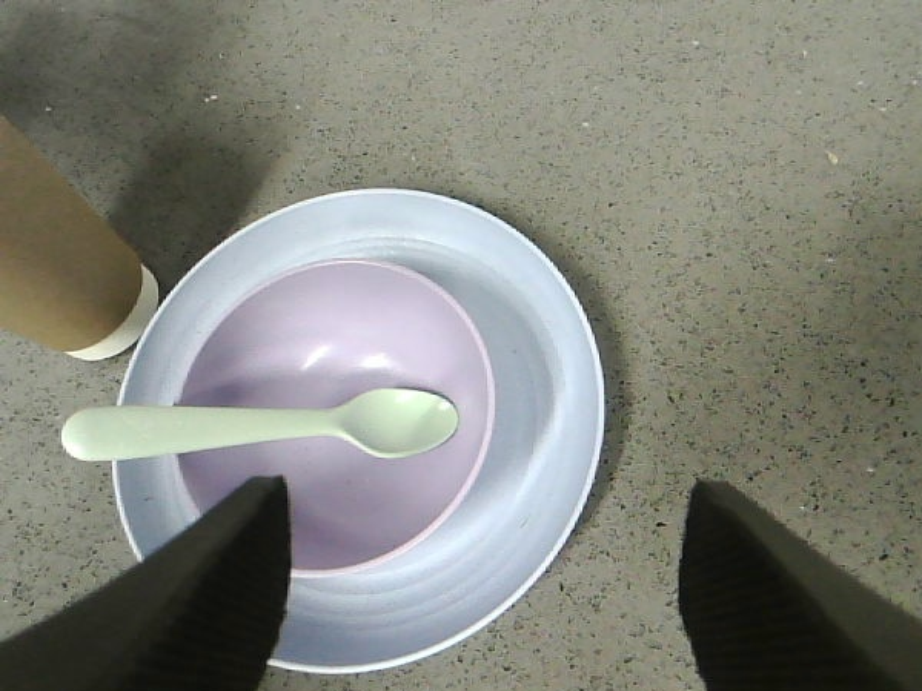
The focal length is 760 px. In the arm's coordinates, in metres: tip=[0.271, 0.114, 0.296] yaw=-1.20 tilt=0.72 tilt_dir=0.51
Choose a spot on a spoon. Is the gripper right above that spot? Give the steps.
Spoon: pixel (394, 423)
Where the gripper would land: (537, 582)
Offset right in the picture ≈ -0.063 m
Offset up in the picture ≈ 0.069 m
Picture right, in the arm's axes = (cos(yaw), sin(yaw)) = (cos(-1.20), sin(-1.20)) = (0.362, -0.932)
Picture up, in the arm's axes = (-sin(yaw), cos(yaw)) = (0.932, 0.362)
Move = offset right · picture right + offset up · picture up = -0.063 · (0.362, -0.932) + 0.069 · (0.932, 0.362) = (0.042, 0.084) m
Target = tip + move = (0.271, 0.114) + (0.042, 0.084) = (0.313, 0.198) m
Distance to move = √(0.042² + 0.084²) = 0.094 m
Lined up (within 0.02 m)? 0.094 ≥ 0.02, so no
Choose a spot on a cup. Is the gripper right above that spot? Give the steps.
Cup: pixel (77, 290)
Where the gripper would land: (537, 582)
Offset right in the picture ≈ -0.204 m
Offset up in the picture ≈ 0.124 m
Picture right, in the arm's axes = (cos(yaw), sin(yaw)) = (cos(-1.20), sin(-1.20)) = (0.362, -0.932)
Picture up, in the arm's axes = (-sin(yaw), cos(yaw)) = (0.932, 0.362)
Move = offset right · picture right + offset up · picture up = -0.204 · (0.362, -0.932) + 0.124 · (0.932, 0.362) = (0.042, 0.235) m
Target = tip + move = (0.271, 0.114) + (0.042, 0.235) = (0.313, 0.349) m
Distance to move = √(0.042² + 0.235²) = 0.239 m
Lined up (within 0.02 m)? 0.239 ≥ 0.02, so no
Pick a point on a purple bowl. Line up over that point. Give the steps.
Purple bowl: pixel (335, 330)
Where the gripper would land: (537, 582)
Offset right in the picture ≈ -0.094 m
Offset up in the picture ≈ 0.114 m
Picture right, in the arm's axes = (cos(yaw), sin(yaw)) = (cos(-1.20), sin(-1.20)) = (0.362, -0.932)
Picture up, in the arm's axes = (-sin(yaw), cos(yaw)) = (0.932, 0.362)
Move = offset right · picture right + offset up · picture up = -0.094 · (0.362, -0.932) + 0.114 · (0.932, 0.362) = (0.072, 0.129) m
Target = tip + move = (0.271, 0.114) + (0.072, 0.129) = (0.343, 0.243) m
Distance to move = √(0.072² + 0.129²) = 0.148 m
Lined up to begin with (within 0.02 m)? 0.148 ≥ 0.02, so no
